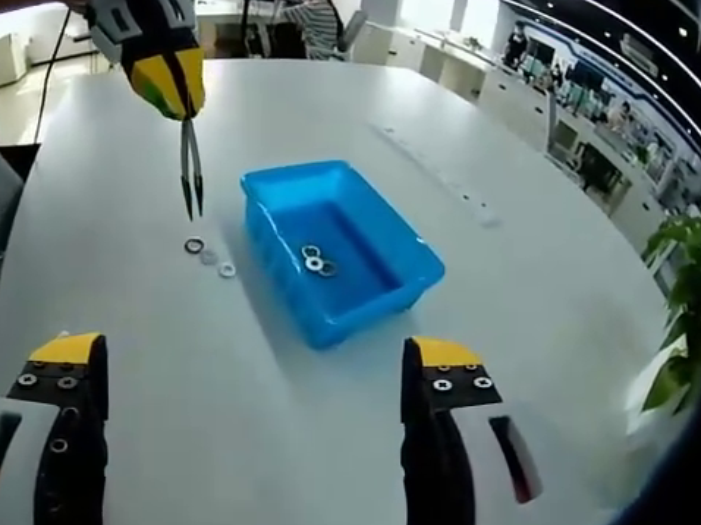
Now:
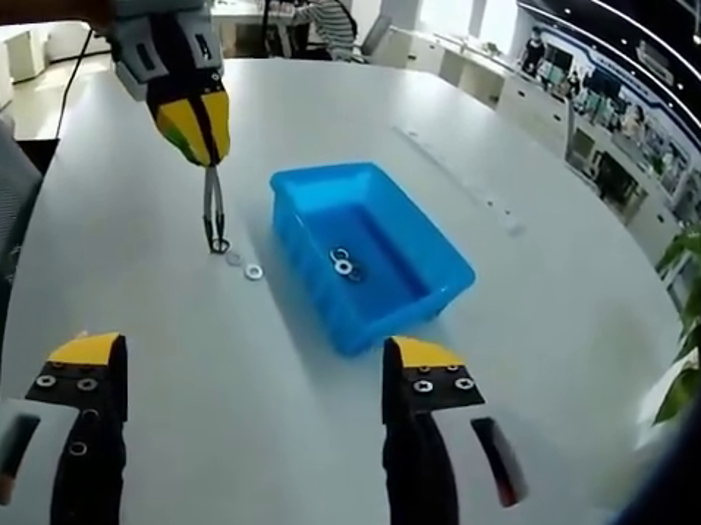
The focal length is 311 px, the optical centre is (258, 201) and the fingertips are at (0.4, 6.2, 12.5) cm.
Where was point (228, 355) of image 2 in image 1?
[203, 352]
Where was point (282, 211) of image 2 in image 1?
[254, 210]
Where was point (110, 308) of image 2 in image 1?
[90, 309]
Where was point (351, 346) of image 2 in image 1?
[322, 341]
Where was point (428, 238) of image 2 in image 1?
[398, 233]
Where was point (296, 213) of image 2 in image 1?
[268, 212]
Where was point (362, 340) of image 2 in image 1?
[334, 334]
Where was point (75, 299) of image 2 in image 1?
[57, 303]
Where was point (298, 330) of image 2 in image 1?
[270, 326]
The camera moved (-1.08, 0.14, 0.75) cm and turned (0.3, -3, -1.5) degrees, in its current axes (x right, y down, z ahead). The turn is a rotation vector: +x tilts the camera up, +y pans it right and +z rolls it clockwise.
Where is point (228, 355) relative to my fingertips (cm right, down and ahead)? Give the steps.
Match in image 1: (203, 352)
Lens distortion: too large to triangulate
Estimated depth ~ 19.8 cm
Right of the camera ~ -2.1 cm
Down from the camera ~ 10.8 cm
From the fingertips = (right, down, depth) - fingertips = (-2.1, 10.8, 19.8) - (0.4, 6.2, 12.5) = (-2.5, 4.6, 7.3) cm
Between the fingers? no
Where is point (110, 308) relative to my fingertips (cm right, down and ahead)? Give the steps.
Match in image 1: (90, 309)
Lens distortion: too large to triangulate
Estimated depth ~ 21.6 cm
Right of the camera ~ -11.7 cm
Down from the camera ~ 8.5 cm
From the fingertips = (right, down, depth) - fingertips = (-11.7, 8.5, 21.6) - (0.4, 6.2, 12.5) = (-12.1, 2.3, 9.1) cm
Between the fingers? no
